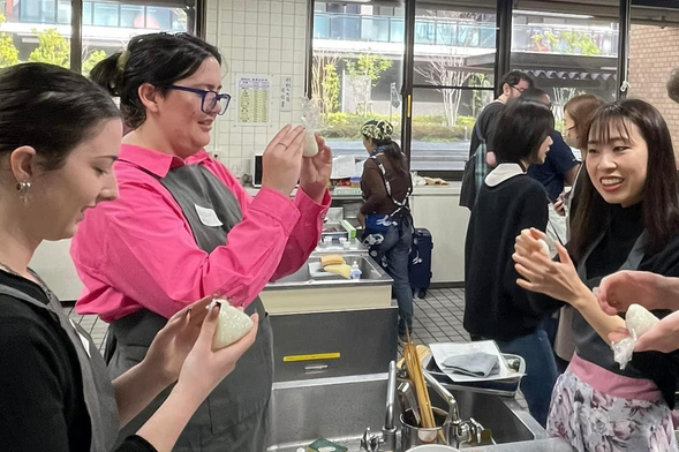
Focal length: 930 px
(1) Ranking the stainless steel sink at pixel (367,411) and the rice ball in hand at pixel (636,330) by distance from the camera, which comes out farther? Reply in plain English.
Solution: Probably the stainless steel sink.
(2) What size is the rice ball in hand at pixel (636,330) along its longest edge, in centimeters? Reply in plain English.
Solution: close to 11 cm
